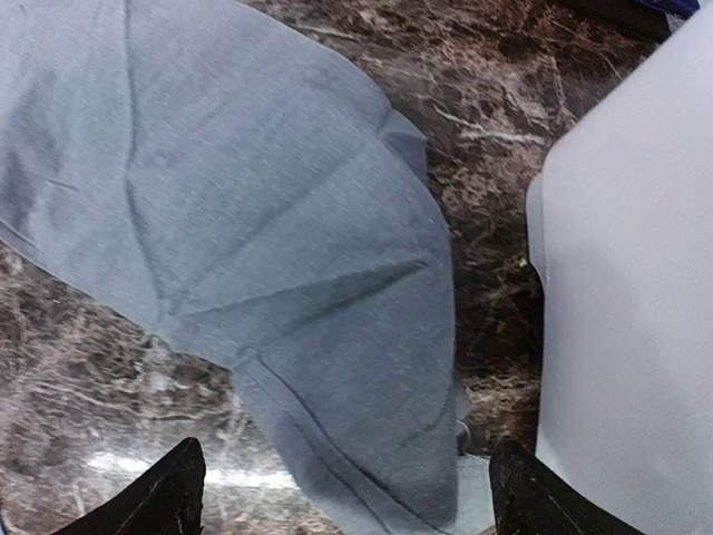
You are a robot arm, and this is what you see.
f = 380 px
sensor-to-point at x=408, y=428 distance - 10.9 cm
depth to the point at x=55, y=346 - 15.6 cm
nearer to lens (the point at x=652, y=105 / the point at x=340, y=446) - the point at x=652, y=105
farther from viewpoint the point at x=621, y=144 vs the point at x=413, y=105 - the point at x=413, y=105
